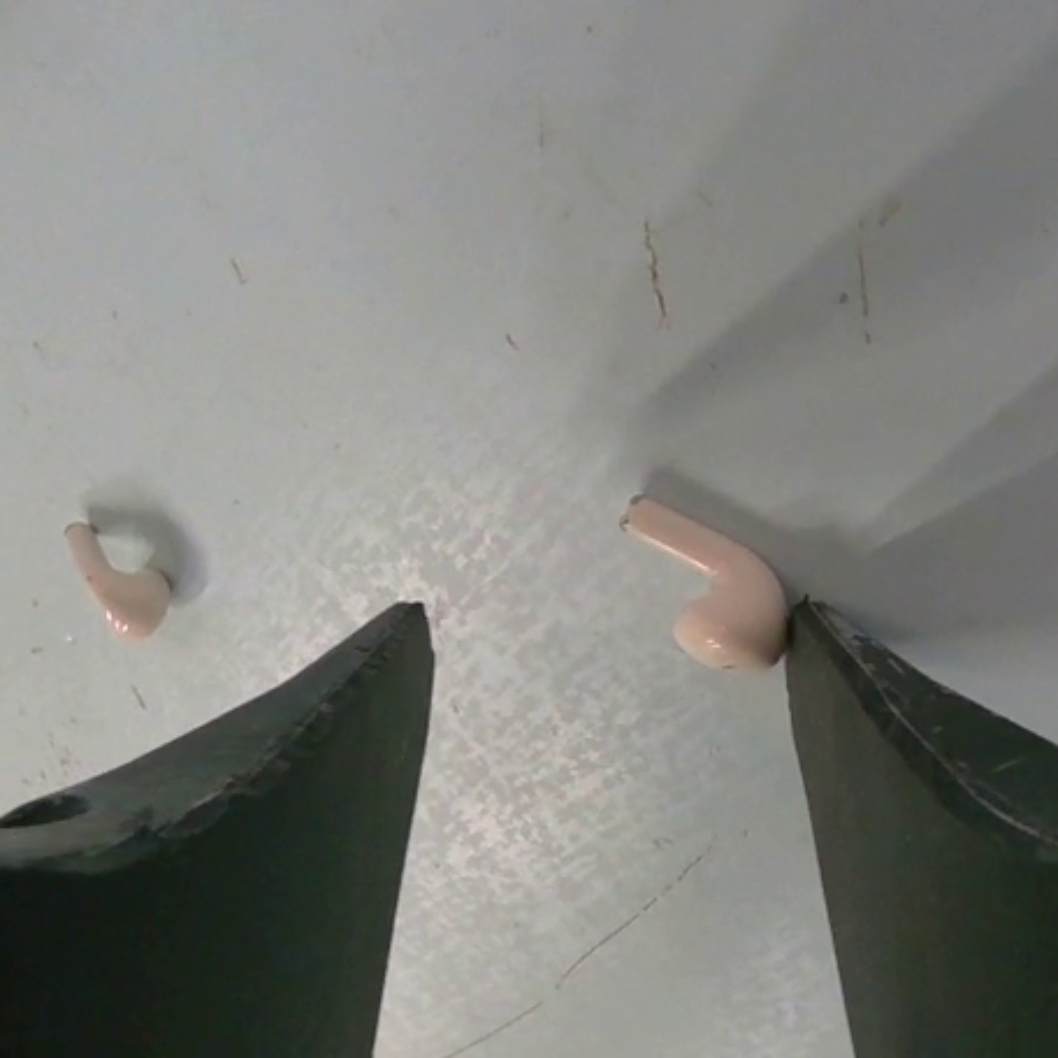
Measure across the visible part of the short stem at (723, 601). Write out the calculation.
Actual span ≈ 2.6 cm
Opposite edges: (683, 515), (755, 668)
Apparent span = √((755 - 683)² + (668 - 515)²) = 169 px
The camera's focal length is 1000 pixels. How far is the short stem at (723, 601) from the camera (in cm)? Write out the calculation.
Distance = focal length × actual span / apparent span = 1000 × 2.6 / 169 = 15.4 cm
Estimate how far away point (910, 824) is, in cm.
8.9
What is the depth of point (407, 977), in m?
0.246
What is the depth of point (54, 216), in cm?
18.8
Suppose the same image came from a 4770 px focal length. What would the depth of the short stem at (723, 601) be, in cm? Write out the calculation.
Distance = focal length × actual span / apparent span = 4770 × 2.6 / 169 = 73.4 cm
